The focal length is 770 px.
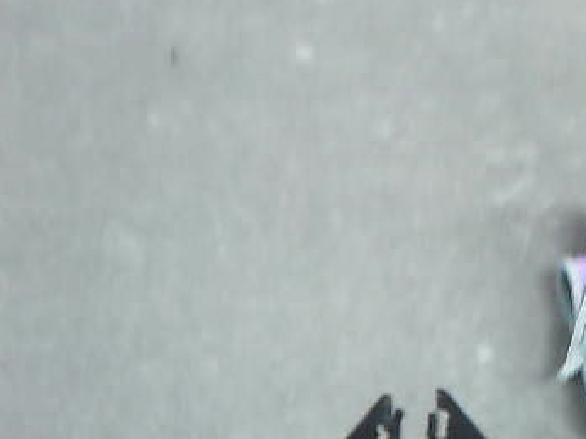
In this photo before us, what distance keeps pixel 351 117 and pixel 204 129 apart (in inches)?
3.31

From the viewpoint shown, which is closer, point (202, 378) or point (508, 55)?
point (202, 378)

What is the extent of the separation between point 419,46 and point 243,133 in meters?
0.152

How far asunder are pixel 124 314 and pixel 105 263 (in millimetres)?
30

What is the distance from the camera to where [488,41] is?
52.4 cm

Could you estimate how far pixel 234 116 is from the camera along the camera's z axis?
441 millimetres

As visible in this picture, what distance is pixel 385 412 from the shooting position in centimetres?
12.4

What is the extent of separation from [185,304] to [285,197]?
83 mm

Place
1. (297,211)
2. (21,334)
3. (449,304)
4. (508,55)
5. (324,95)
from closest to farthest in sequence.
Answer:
(21,334), (449,304), (297,211), (324,95), (508,55)

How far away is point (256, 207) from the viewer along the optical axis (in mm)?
392

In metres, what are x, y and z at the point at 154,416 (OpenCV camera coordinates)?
(-0.052, 0.076, 0.308)

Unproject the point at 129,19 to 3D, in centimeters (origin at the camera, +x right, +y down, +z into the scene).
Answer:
(-9.8, -12.3, 49.8)

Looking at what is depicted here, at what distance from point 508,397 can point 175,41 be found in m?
0.296

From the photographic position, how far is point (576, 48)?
52.8 cm

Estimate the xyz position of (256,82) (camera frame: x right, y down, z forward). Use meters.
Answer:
(-0.021, -0.081, 0.465)

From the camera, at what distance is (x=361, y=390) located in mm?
320

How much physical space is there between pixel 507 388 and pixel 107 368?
0.166 m

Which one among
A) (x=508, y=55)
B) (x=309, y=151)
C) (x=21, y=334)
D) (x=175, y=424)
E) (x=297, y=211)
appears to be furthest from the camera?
(x=508, y=55)

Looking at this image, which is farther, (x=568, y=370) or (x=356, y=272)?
(x=356, y=272)

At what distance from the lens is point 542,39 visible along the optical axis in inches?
20.89

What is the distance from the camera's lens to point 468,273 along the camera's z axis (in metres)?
0.371

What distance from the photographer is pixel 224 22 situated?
50.7 centimetres

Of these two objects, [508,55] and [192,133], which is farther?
[508,55]
